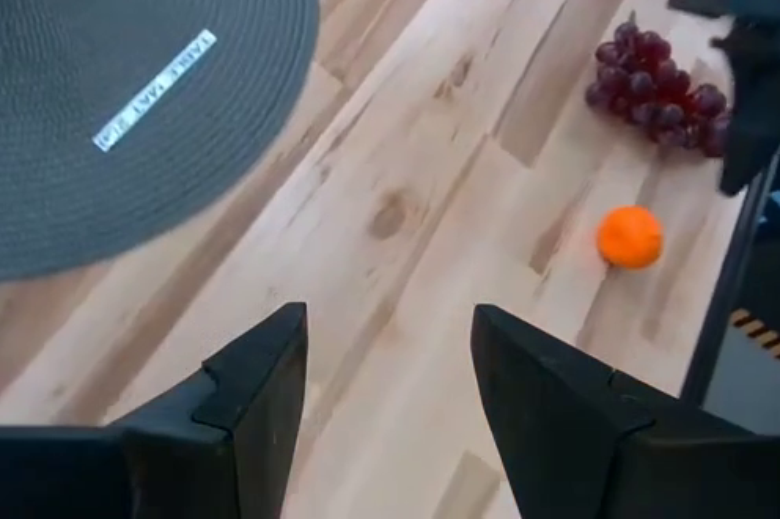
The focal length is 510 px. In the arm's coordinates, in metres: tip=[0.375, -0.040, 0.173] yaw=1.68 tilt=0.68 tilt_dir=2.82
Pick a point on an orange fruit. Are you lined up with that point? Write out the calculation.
Orange fruit: at (629, 233)
Going straight down, the gripper lands at: (266, 358)
Error right in the picture: about 0.236 m
Error up in the picture: about 0.083 m
Picture right, in the arm's axes = (cos(yaw), sin(yaw)) = (cos(1.68), sin(1.68)) = (-0.109, 0.994)
Picture up, in the arm's axes = (-sin(yaw), cos(yaw)) = (-0.994, -0.109)
Move = error right * picture right + error up * picture up = 0.236 * (-0.109, 0.994) + 0.083 * (-0.994, -0.109) = (-0.108, 0.226) m
New position = tip + move = (0.375, -0.040) + (-0.108, 0.226) = (0.267, 0.186) m
Length of the move = sqrt((-0.108)^2 + 0.226^2) = 0.250 m
Lined up (within 0.02 m)? 0.250 >= 0.02, so no
